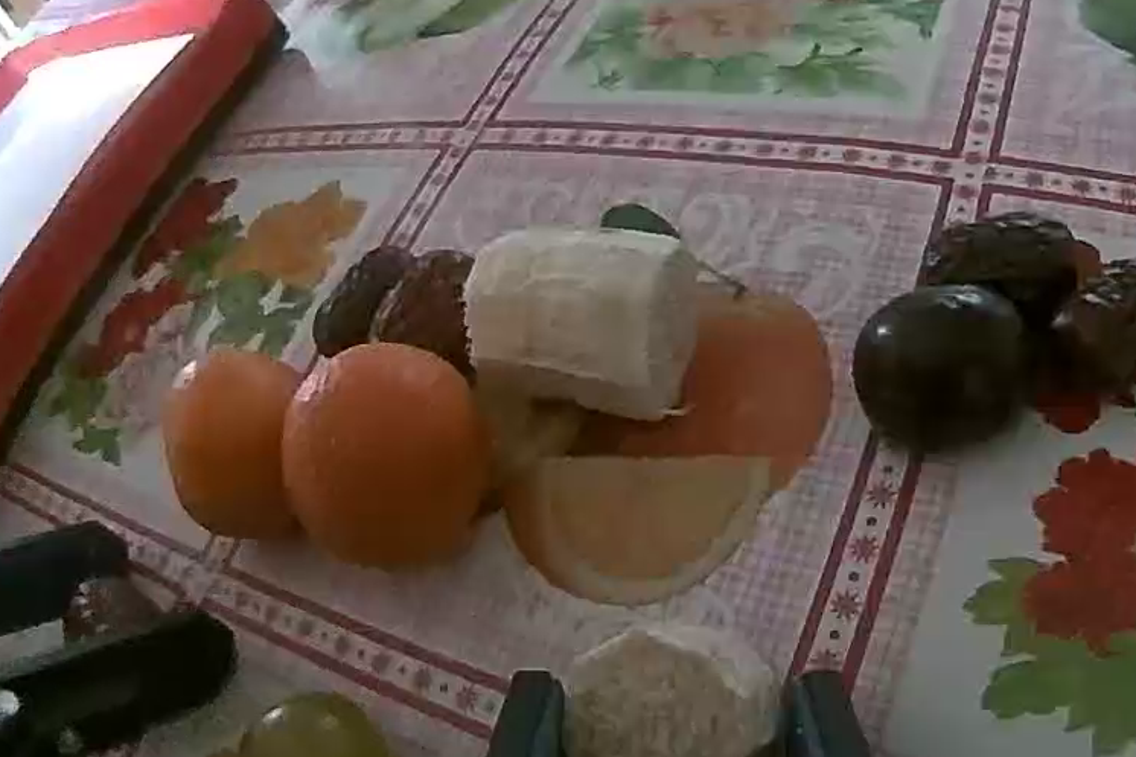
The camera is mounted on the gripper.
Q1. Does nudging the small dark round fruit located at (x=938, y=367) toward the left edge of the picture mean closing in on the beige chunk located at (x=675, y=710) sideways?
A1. yes

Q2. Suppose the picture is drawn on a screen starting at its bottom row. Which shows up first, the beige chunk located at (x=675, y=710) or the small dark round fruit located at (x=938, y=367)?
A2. the beige chunk

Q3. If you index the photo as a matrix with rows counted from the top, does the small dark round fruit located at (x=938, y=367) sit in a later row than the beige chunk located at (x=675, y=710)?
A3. no

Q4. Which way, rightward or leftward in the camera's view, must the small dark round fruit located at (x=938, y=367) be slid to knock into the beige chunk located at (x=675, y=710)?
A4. leftward

